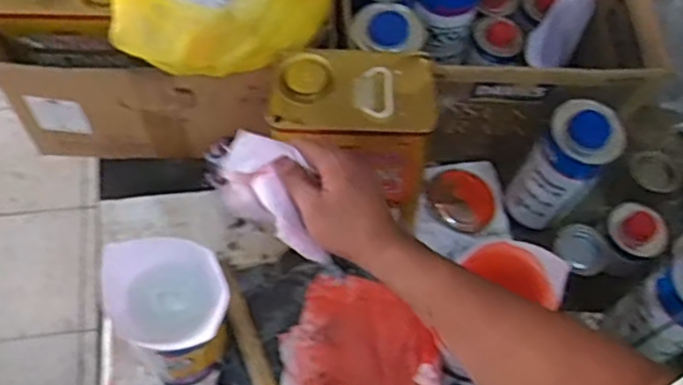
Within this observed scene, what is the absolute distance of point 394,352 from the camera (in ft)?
2.665

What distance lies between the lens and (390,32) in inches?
31.24

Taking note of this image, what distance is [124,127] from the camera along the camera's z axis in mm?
846

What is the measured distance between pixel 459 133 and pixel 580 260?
219 mm

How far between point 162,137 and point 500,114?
1.408 feet

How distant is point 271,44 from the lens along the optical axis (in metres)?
0.698

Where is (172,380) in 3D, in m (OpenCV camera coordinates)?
(-0.187, 0.208, 0.758)

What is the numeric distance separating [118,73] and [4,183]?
1037 millimetres

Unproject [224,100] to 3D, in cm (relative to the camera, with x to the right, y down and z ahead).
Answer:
(-13.8, -10.8, 80.8)

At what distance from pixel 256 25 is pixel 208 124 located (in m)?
0.211

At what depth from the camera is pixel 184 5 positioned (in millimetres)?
629

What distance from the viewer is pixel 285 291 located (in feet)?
2.774

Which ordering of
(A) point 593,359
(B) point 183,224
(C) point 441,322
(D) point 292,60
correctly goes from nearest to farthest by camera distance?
(A) point 593,359 < (C) point 441,322 < (D) point 292,60 < (B) point 183,224

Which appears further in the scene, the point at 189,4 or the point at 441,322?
the point at 189,4

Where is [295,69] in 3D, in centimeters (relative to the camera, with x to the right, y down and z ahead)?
(-4.8, -12.7, 70.7)

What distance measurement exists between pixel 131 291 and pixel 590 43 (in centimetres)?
69.6

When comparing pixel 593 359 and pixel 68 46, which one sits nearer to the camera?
pixel 593 359

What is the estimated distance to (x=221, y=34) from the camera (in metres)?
0.662

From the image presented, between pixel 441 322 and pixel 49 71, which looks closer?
pixel 441 322

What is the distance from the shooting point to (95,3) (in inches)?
28.17

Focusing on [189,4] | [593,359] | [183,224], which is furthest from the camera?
[183,224]

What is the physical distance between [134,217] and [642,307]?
2.016 feet

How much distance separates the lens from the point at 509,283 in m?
0.753
